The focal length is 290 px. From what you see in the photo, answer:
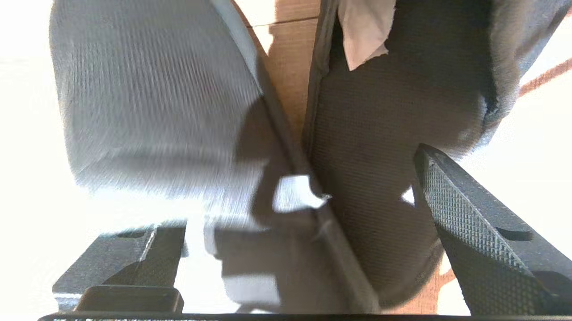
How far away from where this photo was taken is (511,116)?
139 mm

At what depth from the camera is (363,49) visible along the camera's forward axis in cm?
14.6

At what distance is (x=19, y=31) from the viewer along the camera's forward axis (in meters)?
0.162

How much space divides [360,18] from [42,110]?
19.3 cm

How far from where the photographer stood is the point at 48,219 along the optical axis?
197mm

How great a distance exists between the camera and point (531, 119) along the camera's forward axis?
0.453 feet

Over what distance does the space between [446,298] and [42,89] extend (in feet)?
0.887

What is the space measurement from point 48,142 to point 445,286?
0.259 meters

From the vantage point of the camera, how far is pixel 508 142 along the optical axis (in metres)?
0.142

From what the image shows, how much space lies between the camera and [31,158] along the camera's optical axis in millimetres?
186

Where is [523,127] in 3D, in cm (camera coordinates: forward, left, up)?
(13.9, -11.5, 1.6)

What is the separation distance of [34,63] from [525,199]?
0.920 ft

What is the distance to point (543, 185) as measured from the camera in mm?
143

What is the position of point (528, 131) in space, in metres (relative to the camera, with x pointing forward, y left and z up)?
(0.139, -0.118, 0.014)

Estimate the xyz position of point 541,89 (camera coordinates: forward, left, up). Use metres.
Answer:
(0.137, -0.122, 0.035)

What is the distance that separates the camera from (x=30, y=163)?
0.612 ft

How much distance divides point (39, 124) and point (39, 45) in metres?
0.047
